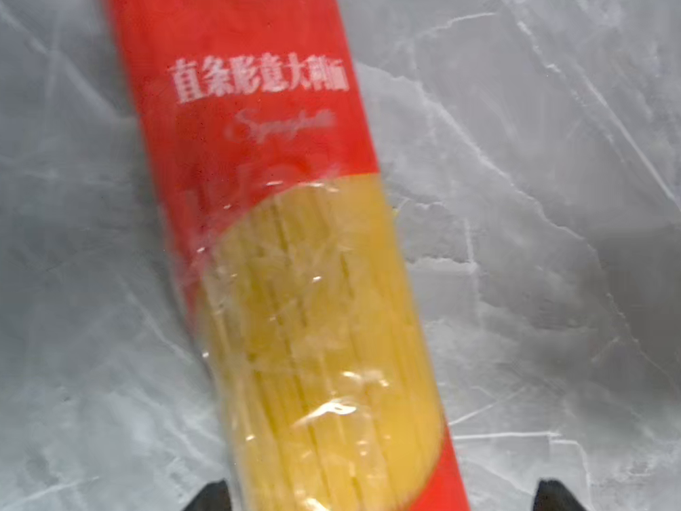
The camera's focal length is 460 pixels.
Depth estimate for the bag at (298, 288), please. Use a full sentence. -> From the lens, the bag at (298, 288) is about 15.5 centimeters away.
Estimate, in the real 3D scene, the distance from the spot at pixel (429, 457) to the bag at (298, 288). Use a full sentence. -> The segment joining the spot at pixel (429, 457) and the bag at (298, 288) has a length of 7.8 centimeters.
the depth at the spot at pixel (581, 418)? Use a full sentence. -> In camera coordinates, the spot at pixel (581, 418) has a depth of 23.9 centimeters.
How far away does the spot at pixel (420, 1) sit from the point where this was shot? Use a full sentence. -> The camera is separated from the spot at pixel (420, 1) by 22.5 centimeters.
